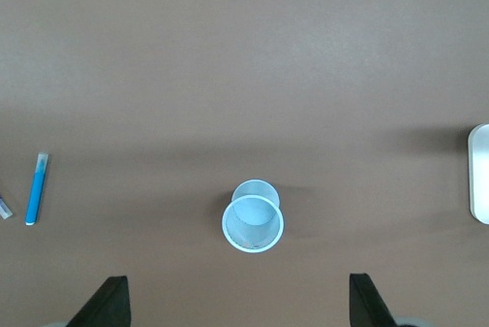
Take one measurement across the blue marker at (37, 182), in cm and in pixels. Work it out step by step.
Real span ≈ 13.1 cm
Edges: (29, 224), (44, 152)
Span in the image = sqrt((44 - 29)^2 + (224 - 152)^2) = 74 px
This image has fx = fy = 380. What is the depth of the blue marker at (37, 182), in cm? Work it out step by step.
Depth = focal length * real span / span in the image = 380 * 13.1 / 74 = 67.3 cm
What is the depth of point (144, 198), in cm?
65.4
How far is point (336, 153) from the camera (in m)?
0.63
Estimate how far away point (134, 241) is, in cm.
66.7
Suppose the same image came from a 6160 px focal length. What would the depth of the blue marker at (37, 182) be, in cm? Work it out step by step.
Depth = focal length * real span / span in the image = 6160 * 13.1 / 74 = 1090.5 cm
